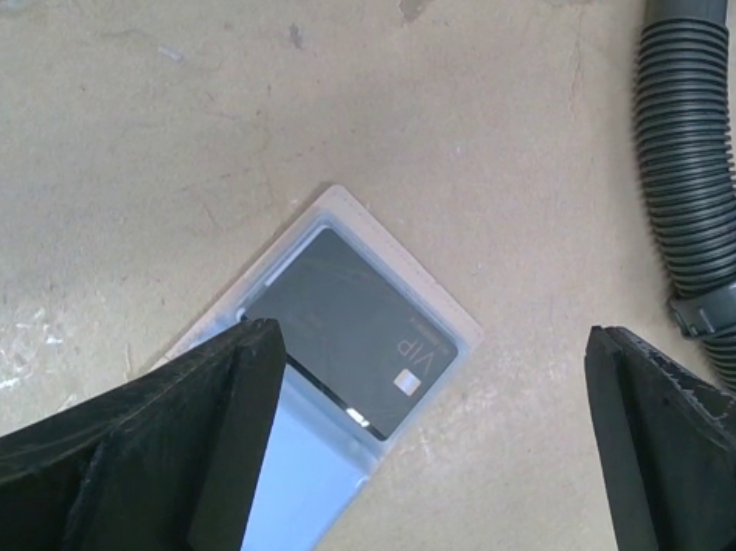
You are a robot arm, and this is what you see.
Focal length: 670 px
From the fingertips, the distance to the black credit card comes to 15.8 centimetres.
